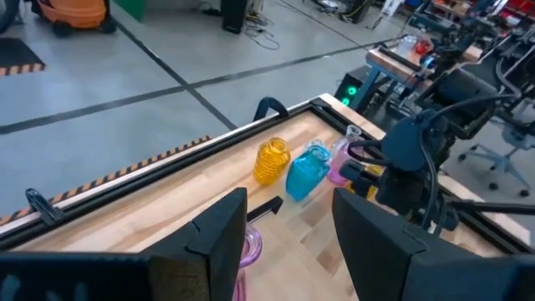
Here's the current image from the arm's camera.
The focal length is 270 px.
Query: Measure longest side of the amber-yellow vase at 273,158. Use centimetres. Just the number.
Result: 11.0
